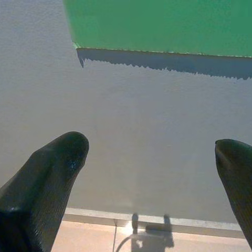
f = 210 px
Can you tell how far the grey wall seen at (146, 120) is from the camera?
around 11 in

Can you tell how far the spot at pixel (208, 239) is from the camera?
around 28 in

Can you tell how far the spot at pixel (250, 55) is from the camera?
around 7 in

Can you tell how far the spot at pixel (19, 112) is from the camera?
around 11 in

Can you tell how far the spot at pixel (216, 68) is from the camera?
around 8 in

Can you tell how far the spot at pixel (120, 39) is from the camera?
around 7 in

Estimate the distance between the camera and the spot at pixel (101, 56).
around 8 in

At what distance from the camera does the spot at pixel (198, 31) appear?
around 7 in

